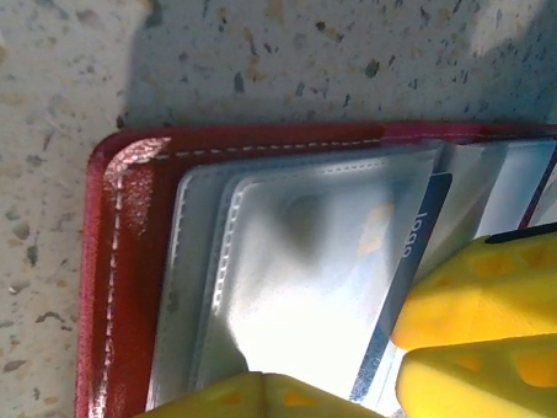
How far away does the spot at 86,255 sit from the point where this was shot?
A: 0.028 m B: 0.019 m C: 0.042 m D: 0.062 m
D
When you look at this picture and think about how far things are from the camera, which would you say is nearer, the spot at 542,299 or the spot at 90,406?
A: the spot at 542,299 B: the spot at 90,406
B
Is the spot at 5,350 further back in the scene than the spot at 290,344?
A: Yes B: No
B
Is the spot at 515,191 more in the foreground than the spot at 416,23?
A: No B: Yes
A
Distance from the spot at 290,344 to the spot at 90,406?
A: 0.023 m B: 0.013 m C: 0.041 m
C
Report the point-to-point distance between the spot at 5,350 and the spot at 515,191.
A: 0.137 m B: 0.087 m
A
